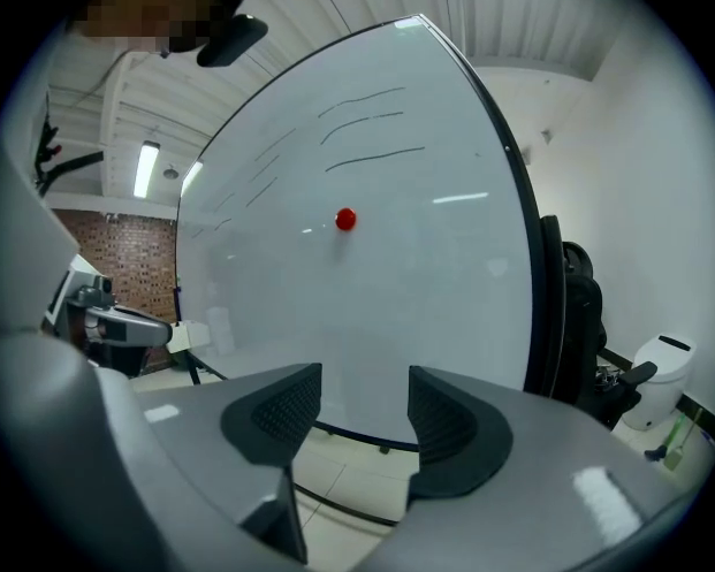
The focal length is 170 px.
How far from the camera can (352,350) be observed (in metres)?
0.230

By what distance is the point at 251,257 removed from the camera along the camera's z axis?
322mm

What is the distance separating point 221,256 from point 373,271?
41.5 centimetres

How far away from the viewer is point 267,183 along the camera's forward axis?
299mm

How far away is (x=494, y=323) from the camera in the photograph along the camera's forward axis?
0.158m

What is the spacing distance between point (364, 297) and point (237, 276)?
30.7 cm

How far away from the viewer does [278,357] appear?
0.295 meters

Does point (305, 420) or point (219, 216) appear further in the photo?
point (219, 216)

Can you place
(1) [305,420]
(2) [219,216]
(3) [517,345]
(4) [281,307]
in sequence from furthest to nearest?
(2) [219,216] → (4) [281,307] → (3) [517,345] → (1) [305,420]

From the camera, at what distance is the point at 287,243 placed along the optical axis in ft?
0.903

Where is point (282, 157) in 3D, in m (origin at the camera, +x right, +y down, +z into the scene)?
(-0.148, -0.251, 0.280)

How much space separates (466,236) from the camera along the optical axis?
0.165 meters

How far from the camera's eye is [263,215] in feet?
0.996

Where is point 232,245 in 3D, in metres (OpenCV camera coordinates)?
(-0.298, -0.094, 0.359)

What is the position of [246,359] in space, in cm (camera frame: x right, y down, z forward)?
(-25.0, 16.7, 34.3)

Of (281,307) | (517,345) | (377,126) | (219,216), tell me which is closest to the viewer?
(517,345)

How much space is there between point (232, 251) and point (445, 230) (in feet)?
1.430

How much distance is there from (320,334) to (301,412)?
0.179 metres

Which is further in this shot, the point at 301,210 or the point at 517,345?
the point at 301,210

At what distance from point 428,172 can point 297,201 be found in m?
0.204

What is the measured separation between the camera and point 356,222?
0.219 meters

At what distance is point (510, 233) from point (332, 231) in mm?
219

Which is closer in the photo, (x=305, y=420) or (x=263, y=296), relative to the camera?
(x=305, y=420)
